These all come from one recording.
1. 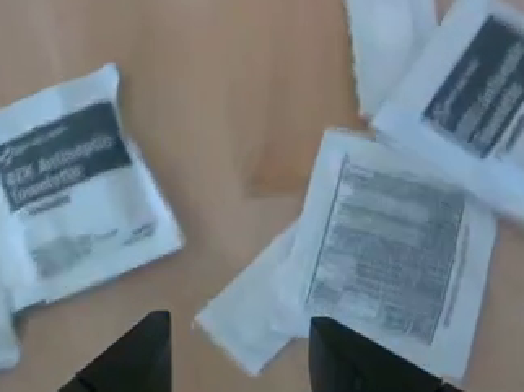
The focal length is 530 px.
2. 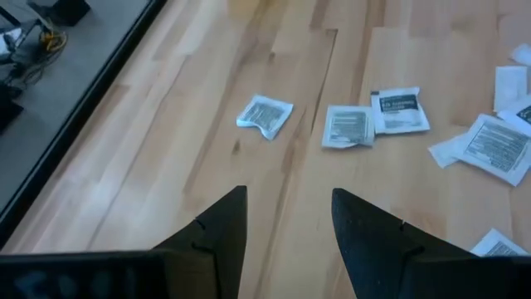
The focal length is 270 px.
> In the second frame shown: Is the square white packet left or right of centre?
right
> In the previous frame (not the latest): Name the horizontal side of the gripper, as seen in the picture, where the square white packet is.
left
